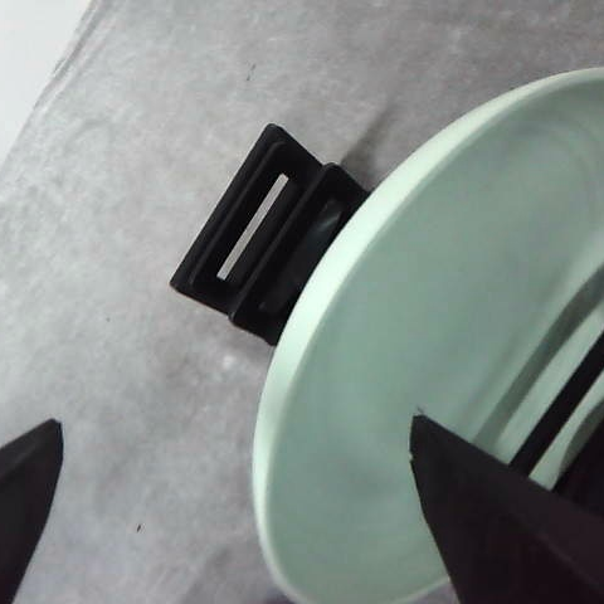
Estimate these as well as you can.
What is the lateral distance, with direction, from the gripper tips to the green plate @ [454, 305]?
7.2cm to the right
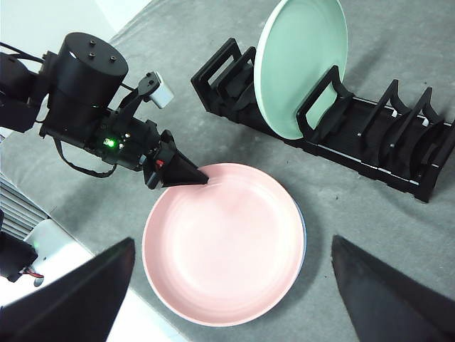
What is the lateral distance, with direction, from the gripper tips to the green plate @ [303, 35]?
9.6cm to the right
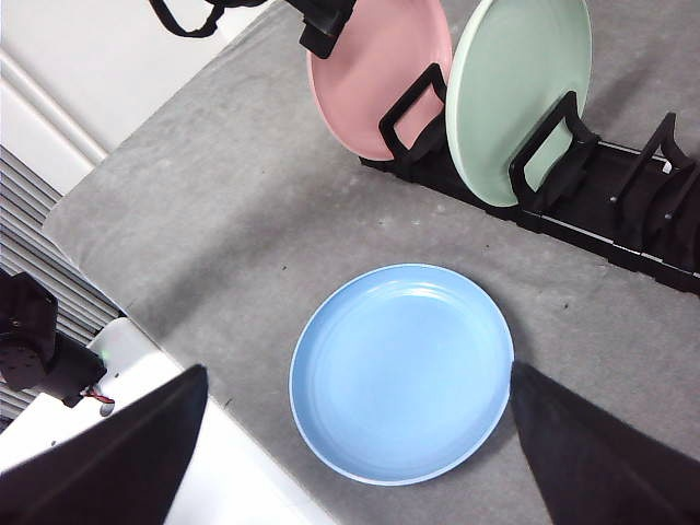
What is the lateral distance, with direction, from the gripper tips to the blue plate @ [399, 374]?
3.6cm to the right
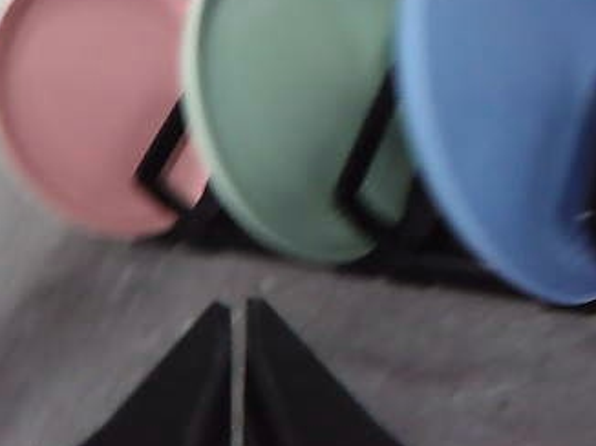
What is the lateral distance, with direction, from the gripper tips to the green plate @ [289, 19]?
3.1cm to the right
